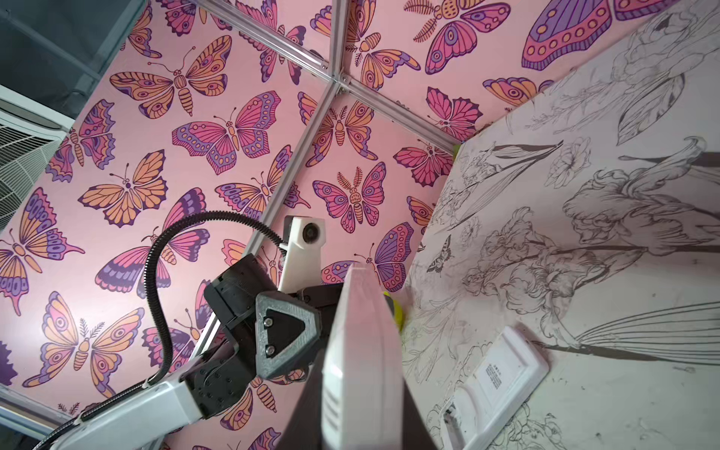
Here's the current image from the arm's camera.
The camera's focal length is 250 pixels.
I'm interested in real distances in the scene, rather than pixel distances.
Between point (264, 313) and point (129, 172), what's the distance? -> 69.0 cm
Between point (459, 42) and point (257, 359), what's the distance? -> 57.0 cm
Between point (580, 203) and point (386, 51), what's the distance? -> 48.6 cm
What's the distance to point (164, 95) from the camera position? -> 67.7 cm
